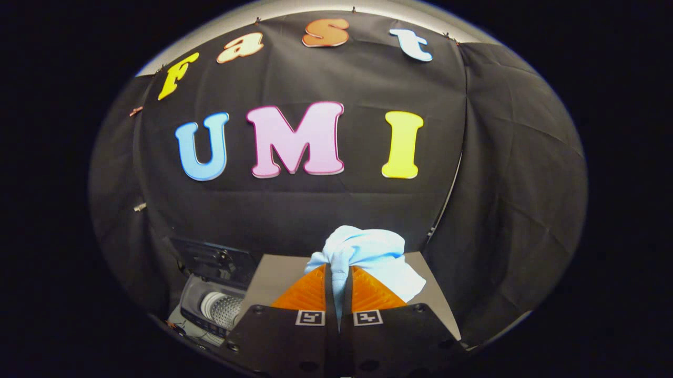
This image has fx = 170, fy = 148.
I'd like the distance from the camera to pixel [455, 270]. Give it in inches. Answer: 25.8
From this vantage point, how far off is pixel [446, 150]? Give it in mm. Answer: 633
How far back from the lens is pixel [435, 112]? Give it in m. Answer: 0.556
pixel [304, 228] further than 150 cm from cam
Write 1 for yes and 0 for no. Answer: 0
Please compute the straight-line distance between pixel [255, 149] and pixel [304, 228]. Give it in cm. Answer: 43.4
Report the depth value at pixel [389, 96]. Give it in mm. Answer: 525
